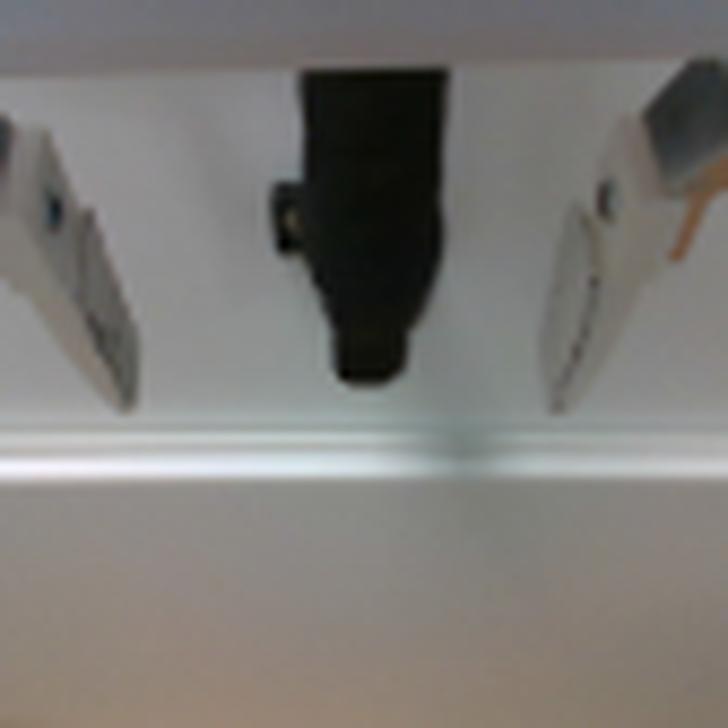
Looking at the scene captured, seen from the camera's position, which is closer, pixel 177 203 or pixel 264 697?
pixel 177 203

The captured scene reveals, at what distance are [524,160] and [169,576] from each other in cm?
21.5

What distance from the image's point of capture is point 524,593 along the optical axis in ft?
1.218

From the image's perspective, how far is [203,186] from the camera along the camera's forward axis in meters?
0.259

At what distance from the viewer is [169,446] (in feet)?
1.066

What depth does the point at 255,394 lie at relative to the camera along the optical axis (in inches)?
12.43

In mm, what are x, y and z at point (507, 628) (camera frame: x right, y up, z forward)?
(57, -112, 390)

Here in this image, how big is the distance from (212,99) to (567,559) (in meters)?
0.219

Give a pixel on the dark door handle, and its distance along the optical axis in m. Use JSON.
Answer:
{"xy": [377, 221], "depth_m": 0.187}

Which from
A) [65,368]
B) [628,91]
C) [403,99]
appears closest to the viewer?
[403,99]

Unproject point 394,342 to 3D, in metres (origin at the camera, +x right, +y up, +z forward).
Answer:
(0.005, 0.005, 0.212)

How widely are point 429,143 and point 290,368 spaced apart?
14.1 centimetres

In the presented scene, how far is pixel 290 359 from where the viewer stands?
305mm

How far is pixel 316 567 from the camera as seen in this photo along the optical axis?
358 mm

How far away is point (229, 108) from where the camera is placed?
0.242 metres

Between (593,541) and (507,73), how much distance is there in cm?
18.7

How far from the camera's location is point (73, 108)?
242 mm

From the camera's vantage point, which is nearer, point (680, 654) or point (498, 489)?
point (498, 489)
